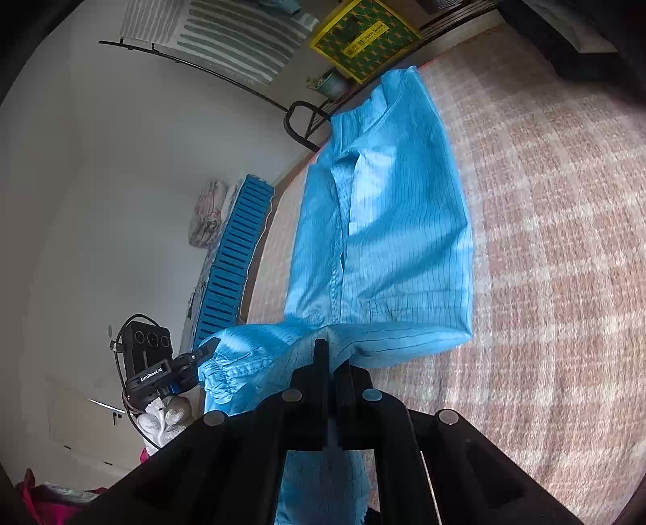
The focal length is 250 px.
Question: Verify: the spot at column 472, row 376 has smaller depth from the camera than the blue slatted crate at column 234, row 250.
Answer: Yes

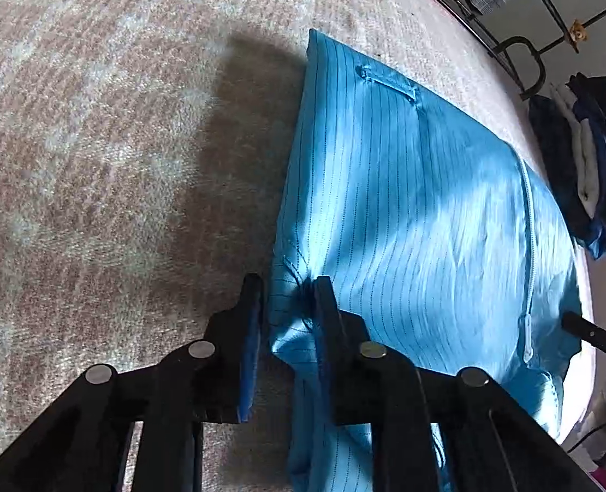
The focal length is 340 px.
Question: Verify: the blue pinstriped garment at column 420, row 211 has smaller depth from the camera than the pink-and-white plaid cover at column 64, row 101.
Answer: No

